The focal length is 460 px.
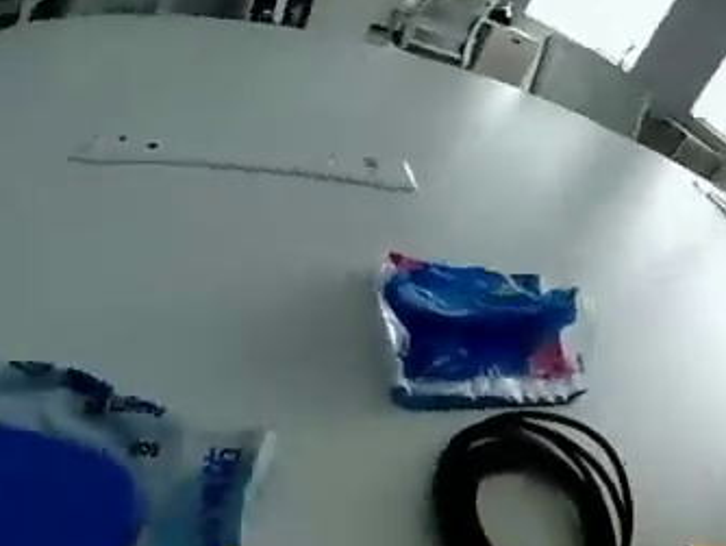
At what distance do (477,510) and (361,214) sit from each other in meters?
0.231

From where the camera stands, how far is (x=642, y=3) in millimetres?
2425

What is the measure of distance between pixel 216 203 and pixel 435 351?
18.6 cm

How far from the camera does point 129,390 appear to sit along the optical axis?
19.1 centimetres

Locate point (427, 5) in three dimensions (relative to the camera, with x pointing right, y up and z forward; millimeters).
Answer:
(321, 1833, 2731)

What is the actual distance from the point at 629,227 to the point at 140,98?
601 mm

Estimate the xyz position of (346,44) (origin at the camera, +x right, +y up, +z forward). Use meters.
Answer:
(-0.051, 0.434, 0.801)

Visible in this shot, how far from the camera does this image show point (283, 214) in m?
0.325

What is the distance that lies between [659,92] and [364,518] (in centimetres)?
302.5

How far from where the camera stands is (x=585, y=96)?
1.215 m

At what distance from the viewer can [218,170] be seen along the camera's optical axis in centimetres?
34.8

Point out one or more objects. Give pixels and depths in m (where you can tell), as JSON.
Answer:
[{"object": "white table", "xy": [188, 101], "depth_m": 0.439}, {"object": "coiled black cable", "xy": [533, 505]}]

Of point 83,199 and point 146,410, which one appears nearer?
point 146,410

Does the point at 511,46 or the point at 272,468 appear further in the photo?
the point at 511,46

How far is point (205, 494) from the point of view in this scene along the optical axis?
0.153 m

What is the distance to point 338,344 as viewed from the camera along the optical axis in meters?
0.245

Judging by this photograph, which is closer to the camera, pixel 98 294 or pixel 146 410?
pixel 146 410

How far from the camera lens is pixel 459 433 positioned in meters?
0.206
